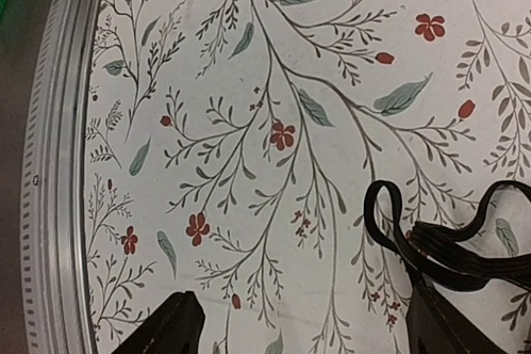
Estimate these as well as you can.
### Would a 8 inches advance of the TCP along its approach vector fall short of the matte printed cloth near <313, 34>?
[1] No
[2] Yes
1

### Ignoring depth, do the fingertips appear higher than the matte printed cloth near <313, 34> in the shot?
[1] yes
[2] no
2

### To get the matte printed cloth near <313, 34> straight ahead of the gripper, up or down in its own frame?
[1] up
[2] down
1

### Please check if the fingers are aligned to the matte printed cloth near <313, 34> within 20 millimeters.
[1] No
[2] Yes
1

